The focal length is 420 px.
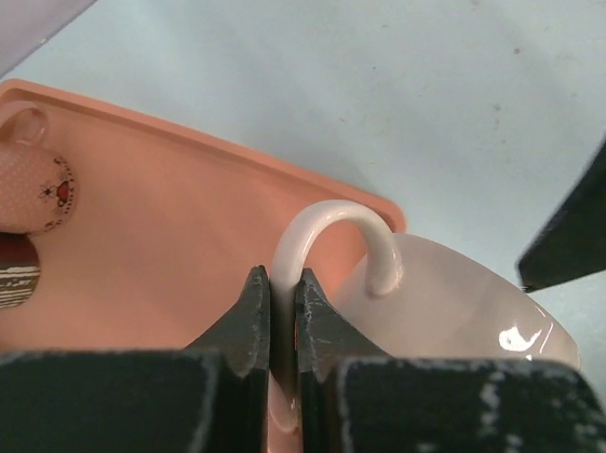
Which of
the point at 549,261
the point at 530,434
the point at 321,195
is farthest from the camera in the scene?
the point at 321,195

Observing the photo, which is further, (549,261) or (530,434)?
(549,261)

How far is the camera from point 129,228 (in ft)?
1.088

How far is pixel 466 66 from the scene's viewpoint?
0.330m

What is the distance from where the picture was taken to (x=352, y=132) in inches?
13.17

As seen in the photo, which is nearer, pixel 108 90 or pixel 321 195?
pixel 321 195

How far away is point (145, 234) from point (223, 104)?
0.122 meters

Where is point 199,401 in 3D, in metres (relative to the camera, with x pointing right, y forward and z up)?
(-0.008, 0.032, -0.014)

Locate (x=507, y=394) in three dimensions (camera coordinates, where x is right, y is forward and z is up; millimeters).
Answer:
(16, 33, -13)

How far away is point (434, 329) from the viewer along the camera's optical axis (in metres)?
0.135

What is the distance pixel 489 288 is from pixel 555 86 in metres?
0.263

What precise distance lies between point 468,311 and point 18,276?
32.1cm

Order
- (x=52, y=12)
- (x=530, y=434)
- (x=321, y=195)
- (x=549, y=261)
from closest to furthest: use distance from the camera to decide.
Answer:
(x=530, y=434), (x=549, y=261), (x=321, y=195), (x=52, y=12)

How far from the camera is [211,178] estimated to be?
12.92 inches

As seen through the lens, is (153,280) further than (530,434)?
Yes

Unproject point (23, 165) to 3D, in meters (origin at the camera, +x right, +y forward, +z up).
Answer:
(-0.192, 0.282, 0.042)

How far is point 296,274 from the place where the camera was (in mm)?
128

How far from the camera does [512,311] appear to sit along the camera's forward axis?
0.136m

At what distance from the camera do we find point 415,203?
33.2 cm

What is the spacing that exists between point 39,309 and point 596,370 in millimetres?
440

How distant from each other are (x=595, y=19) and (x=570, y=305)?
8.60 inches

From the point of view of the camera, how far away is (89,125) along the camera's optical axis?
0.333 m

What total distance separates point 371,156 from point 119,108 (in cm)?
19.5
